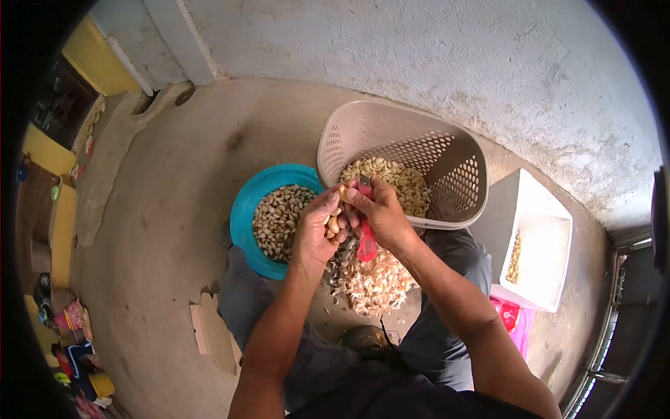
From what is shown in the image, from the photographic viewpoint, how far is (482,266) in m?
0.36

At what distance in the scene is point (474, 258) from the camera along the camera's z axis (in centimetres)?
37.1

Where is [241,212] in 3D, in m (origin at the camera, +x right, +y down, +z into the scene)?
(-0.380, -0.025, 0.736)

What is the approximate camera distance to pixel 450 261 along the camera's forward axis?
40.0 cm

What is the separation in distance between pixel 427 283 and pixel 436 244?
0.29 metres

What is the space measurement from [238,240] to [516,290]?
93.8 centimetres

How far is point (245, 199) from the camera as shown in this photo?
724 millimetres

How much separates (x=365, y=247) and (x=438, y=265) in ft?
0.44

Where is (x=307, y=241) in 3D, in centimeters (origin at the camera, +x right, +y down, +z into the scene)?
(-5.8, 3.6, 34.9)

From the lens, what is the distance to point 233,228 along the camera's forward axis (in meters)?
0.72

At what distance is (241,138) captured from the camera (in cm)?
98.6

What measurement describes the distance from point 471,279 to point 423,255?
14.2cm

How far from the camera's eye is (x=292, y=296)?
1.133 feet

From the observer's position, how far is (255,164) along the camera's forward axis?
94.1 centimetres

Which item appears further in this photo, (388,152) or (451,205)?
(388,152)

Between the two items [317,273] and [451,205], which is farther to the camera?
[451,205]

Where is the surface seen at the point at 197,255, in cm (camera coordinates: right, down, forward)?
(-74.4, 18.3, 90.0)

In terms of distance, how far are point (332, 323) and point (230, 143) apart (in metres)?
1.02

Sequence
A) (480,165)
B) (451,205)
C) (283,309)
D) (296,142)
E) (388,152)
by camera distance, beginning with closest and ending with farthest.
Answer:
1. (283,309)
2. (480,165)
3. (451,205)
4. (388,152)
5. (296,142)

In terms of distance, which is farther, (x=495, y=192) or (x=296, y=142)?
(x=296, y=142)

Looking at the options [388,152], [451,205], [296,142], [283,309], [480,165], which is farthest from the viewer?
[296,142]

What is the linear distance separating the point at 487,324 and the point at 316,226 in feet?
1.13

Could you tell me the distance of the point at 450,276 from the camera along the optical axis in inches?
12.43
